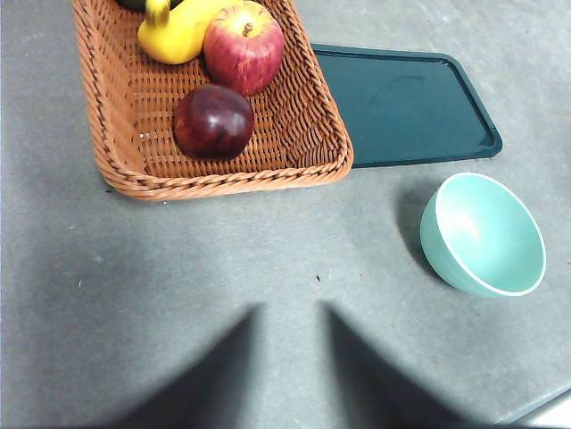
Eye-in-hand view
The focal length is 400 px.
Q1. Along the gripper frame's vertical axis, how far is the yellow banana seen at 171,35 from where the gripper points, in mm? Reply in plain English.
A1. The up/down move of the end effector in its own frame that lines it up with the yellow banana seen at 171,35 is 91 millimetres up.

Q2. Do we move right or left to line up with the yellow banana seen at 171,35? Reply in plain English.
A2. From the hand's current position, the yellow banana seen at 171,35 is to the left.

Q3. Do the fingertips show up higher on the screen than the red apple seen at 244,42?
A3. No.

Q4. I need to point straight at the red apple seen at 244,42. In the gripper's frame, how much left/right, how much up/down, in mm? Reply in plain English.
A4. The sideways and vertical offset from the gripper's axis to the red apple seen at 244,42 is 40 millimetres left and 87 millimetres up.

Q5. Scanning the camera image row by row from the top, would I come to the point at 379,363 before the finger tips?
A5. No.

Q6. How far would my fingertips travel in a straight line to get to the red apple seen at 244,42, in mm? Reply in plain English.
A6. The gap between the jaw tips and the red apple seen at 244,42 is about 276 millimetres.

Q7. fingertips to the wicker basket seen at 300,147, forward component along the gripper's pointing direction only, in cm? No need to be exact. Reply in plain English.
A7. The along-axis distance from the fingertips to the wicker basket seen at 300,147 works out to 27 centimetres.

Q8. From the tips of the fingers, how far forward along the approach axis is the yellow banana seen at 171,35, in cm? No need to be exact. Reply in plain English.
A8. The yellow banana seen at 171,35 lies ahead of the gripper tips, along the gripper axis, by 25 centimetres.

